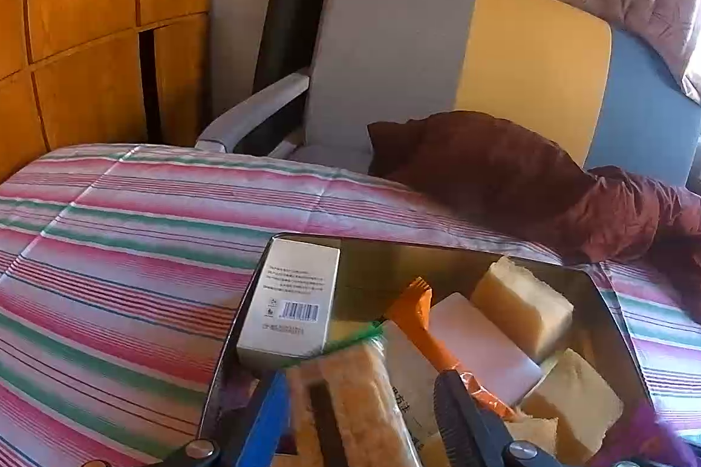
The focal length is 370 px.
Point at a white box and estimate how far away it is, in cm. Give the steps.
Pixel: (289, 313)
Endpoints: (251, 301), (330, 315)
Span in pixels = √((330 − 251)² + (315 − 301)²) = 80 px
Real span ≈ 5.0 cm
Distance from the camera = focal length × real span ÷ span in pixels = 370 × 5.0 ÷ 80 = 23.1 cm
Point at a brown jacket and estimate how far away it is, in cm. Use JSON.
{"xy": [494, 171], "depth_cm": 38.2}
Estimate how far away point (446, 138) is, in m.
0.445
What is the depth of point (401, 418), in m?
0.140
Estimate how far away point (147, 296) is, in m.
0.286
